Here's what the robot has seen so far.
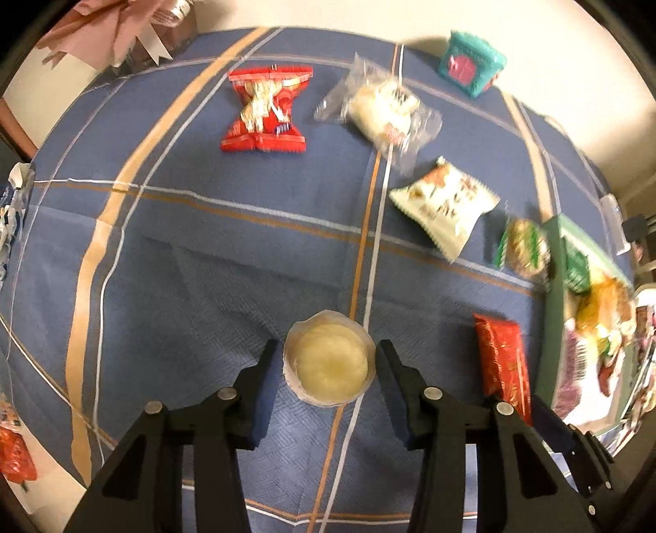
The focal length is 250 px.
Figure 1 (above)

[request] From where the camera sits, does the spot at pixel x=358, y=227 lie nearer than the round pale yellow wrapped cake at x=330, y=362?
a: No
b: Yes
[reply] a: No
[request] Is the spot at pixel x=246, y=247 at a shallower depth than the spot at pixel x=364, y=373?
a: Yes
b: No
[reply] b: No
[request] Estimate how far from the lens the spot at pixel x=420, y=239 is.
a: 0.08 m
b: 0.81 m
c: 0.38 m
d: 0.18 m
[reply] d: 0.18 m
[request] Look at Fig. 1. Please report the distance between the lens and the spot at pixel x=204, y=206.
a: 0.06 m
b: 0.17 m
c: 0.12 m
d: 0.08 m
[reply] b: 0.17 m
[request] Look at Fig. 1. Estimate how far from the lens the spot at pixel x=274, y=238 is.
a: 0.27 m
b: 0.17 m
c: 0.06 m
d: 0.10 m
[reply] b: 0.17 m
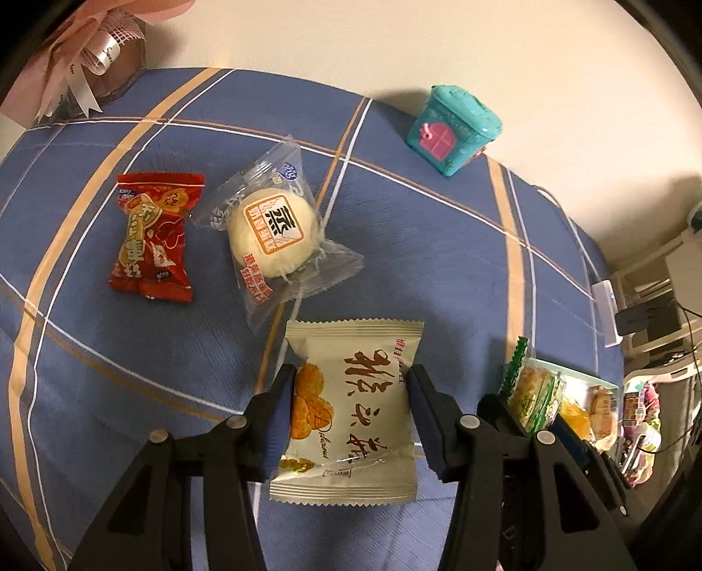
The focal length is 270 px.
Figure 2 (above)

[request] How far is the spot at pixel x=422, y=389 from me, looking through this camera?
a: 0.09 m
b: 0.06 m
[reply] a: 0.09 m
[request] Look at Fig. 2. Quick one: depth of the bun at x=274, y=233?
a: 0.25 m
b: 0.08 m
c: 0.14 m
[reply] c: 0.14 m
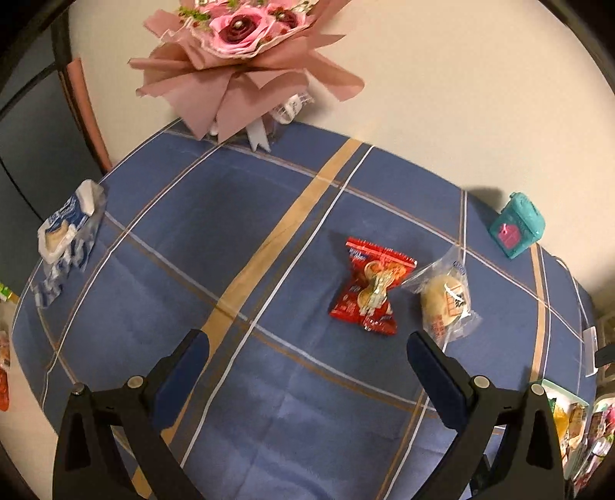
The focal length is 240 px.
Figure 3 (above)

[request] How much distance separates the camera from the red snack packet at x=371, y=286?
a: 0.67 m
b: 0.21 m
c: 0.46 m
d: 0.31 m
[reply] b: 0.21 m
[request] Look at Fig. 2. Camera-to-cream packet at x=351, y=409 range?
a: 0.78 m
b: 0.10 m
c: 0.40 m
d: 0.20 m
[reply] b: 0.10 m
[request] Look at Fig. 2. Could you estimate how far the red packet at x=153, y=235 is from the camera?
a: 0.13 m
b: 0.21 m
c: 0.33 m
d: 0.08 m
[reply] a: 0.13 m
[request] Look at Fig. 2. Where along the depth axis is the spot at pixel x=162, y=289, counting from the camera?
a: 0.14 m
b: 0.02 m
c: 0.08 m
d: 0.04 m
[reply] a: 0.14 m
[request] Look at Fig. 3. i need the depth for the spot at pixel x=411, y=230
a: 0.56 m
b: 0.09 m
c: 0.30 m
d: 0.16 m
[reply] c: 0.30 m
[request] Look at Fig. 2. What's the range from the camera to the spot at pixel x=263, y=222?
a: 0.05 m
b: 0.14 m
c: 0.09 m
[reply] b: 0.14 m
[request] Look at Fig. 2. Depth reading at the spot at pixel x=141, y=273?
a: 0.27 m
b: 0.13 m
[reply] b: 0.13 m
